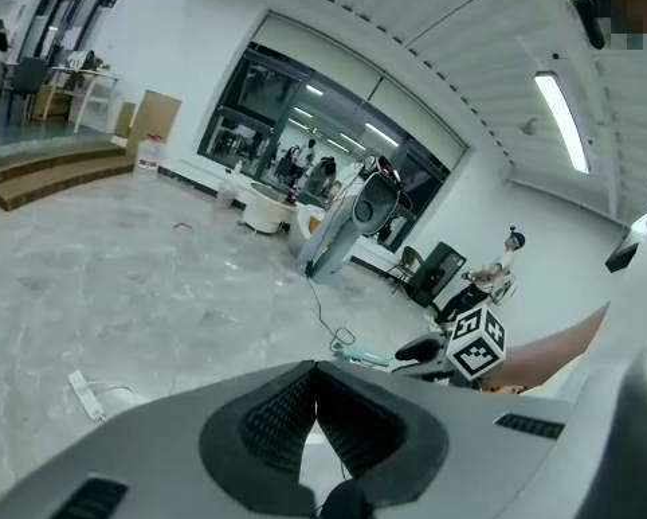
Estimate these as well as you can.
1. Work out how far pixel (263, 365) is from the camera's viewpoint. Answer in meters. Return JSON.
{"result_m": 0.956}
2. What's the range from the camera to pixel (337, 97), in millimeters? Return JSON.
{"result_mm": 2357}
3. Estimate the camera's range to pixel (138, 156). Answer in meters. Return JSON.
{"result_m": 1.611}
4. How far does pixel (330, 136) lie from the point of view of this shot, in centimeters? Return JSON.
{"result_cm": 263.8}
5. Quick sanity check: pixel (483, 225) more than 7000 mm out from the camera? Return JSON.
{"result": false}
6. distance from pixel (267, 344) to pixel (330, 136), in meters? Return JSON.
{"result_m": 2.745}
